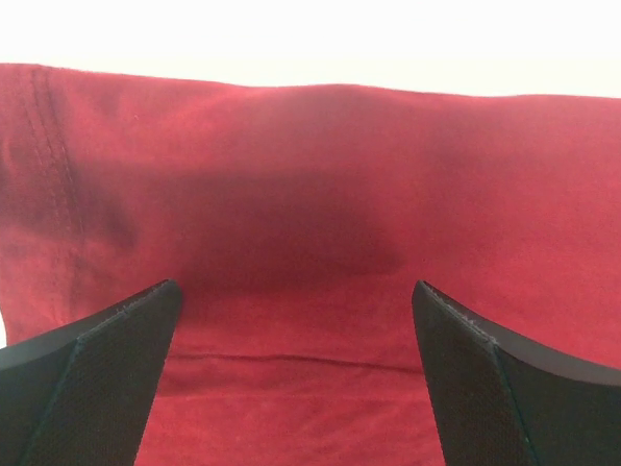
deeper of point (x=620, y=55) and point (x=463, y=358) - Point (x=620, y=55).
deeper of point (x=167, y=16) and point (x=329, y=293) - Point (x=329, y=293).
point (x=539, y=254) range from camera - 7 in.
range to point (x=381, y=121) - 6 in.
